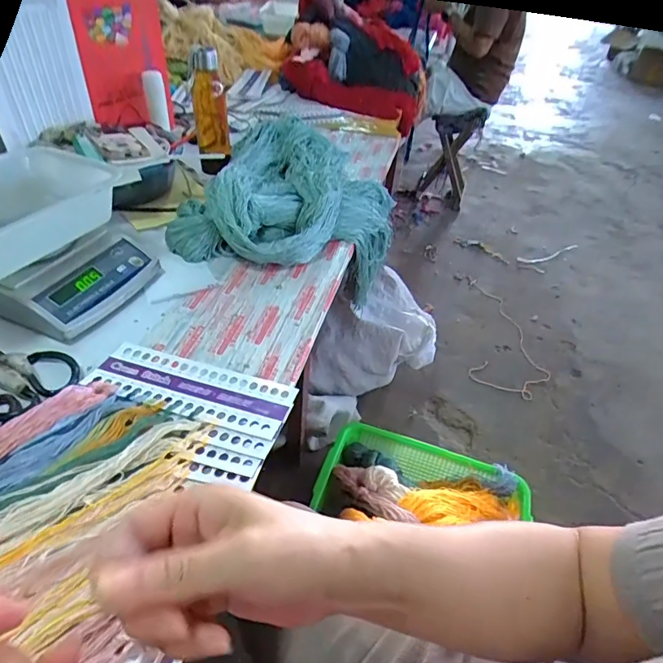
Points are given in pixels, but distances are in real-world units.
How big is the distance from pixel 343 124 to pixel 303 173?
1.360 feet

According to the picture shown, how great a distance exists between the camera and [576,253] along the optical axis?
2169 millimetres

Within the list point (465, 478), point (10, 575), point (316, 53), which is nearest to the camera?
point (10, 575)

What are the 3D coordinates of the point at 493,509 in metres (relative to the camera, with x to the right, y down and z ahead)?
(0.356, 0.389, 1.040)

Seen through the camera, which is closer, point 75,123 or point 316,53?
point 75,123

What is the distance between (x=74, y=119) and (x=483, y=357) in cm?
130.2

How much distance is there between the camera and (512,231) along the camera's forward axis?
233.1 cm

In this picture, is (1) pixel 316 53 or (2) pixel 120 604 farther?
(1) pixel 316 53

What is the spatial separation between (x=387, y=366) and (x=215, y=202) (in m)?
0.64

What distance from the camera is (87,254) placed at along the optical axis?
663mm

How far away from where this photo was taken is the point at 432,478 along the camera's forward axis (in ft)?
3.74

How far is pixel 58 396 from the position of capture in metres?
0.52

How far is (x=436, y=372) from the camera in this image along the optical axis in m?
1.49

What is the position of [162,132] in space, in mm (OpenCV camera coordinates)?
(-334, -393, 934)

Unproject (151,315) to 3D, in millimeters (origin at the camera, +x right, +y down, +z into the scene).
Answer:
(-250, -22, 657)

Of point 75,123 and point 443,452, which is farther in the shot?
point 443,452

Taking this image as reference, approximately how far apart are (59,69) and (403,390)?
1100 mm

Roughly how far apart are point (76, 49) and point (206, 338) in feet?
2.24

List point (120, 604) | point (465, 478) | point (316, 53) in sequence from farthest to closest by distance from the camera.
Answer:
point (316, 53) → point (465, 478) → point (120, 604)

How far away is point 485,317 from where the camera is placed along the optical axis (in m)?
1.75

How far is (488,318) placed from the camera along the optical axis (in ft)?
5.73

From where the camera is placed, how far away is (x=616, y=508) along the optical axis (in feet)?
3.90

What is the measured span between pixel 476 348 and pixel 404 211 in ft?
2.90
